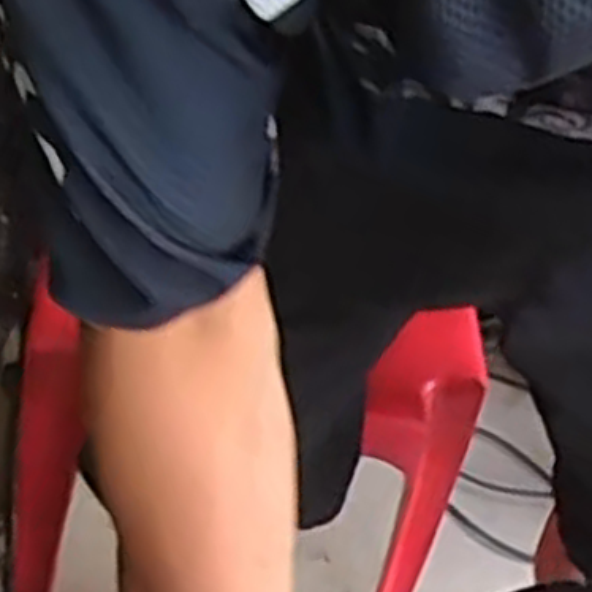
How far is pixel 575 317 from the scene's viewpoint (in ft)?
2.103

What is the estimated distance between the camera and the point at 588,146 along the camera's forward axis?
1.924 ft

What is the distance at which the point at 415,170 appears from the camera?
1.985 feet

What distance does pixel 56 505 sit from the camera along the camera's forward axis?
37.64 inches

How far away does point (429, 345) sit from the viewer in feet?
2.955

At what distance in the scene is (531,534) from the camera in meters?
1.309

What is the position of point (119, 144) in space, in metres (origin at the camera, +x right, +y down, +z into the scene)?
(-0.056, -0.047, 0.345)

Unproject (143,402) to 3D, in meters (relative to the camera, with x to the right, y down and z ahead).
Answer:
(-0.060, 0.042, 0.422)

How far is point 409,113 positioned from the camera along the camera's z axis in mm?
591

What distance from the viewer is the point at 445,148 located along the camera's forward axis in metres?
0.600

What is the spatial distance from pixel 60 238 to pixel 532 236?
0.971 feet

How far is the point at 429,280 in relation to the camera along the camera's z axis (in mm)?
619

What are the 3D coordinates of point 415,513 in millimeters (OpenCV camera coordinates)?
(107, 196, 989)

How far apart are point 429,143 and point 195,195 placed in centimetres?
25.6
